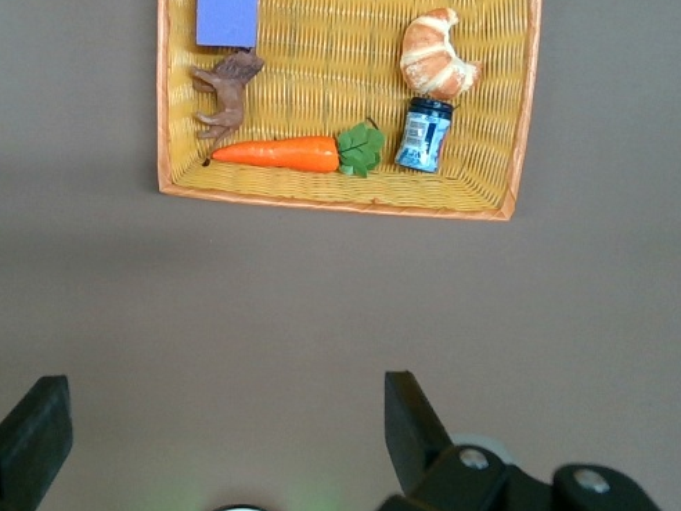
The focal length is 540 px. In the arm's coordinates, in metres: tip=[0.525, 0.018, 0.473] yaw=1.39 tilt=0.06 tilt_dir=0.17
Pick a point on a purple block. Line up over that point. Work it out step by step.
Purple block: at (226, 4)
Going straight down, the gripper lands at: (242, 172)
Offset right in the image ≈ -0.013 m
Offset up in the image ≈ 0.175 m
Image right, in the arm's axes = (cos(yaw), sin(yaw)) = (cos(1.39), sin(1.39)) = (0.180, 0.984)
Image up, in the arm's axes = (-sin(yaw), cos(yaw)) = (-0.984, 0.180)
Move = offset right × image right + offset up × image up = -0.013 × (0.180, 0.984) + 0.175 × (-0.984, 0.180) = (-0.175, 0.019) m
Target = tip + move = (0.525, 0.018) + (-0.175, 0.019) = (0.350, 0.037) m
Length of the move = √((-0.175)² + 0.019²) = 0.176 m
Lined up before the move (within 0.02 m)? 0.176 ≥ 0.02, so no
